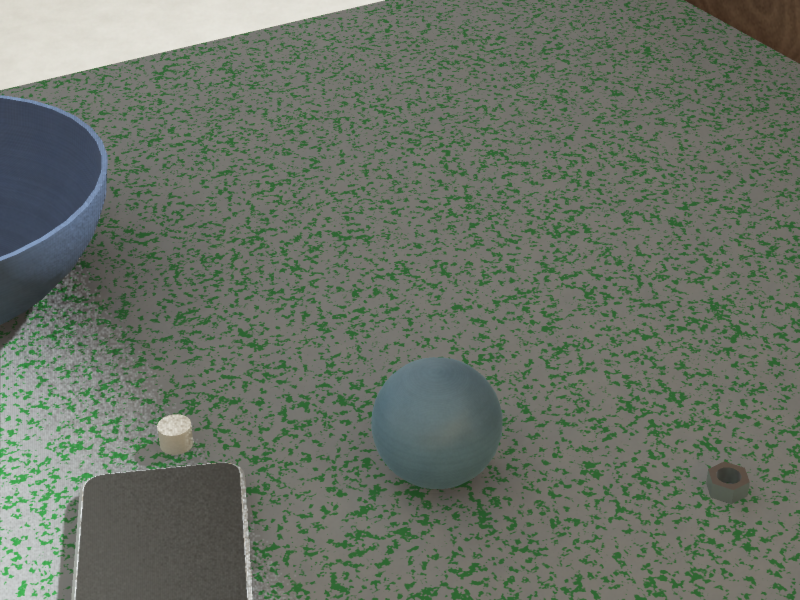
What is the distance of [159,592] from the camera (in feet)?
1.862

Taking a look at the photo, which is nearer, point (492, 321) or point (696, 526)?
point (696, 526)

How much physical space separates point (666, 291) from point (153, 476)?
287 millimetres

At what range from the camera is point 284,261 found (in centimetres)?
77.7

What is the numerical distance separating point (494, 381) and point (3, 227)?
296mm

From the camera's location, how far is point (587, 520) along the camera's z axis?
609 mm

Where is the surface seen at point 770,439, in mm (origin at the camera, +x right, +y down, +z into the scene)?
(168, 63, 649)

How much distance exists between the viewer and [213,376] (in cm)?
69.5

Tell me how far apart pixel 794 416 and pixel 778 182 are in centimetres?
21.7

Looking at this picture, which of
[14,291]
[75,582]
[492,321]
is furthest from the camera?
[492,321]

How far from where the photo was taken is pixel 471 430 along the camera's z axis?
1.950ft

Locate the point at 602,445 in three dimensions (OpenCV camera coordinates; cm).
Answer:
(9.2, 6.6, 64.8)

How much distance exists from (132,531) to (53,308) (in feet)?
0.616

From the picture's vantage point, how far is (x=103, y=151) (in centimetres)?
73.9

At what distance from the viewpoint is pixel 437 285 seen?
2.480ft

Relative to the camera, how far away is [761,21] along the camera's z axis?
3.270ft

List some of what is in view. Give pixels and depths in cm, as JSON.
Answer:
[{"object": "ball", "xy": [436, 423], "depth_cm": 59.1}, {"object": "cap", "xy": [175, 434], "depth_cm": 64.2}]

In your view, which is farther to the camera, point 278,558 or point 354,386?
point 354,386
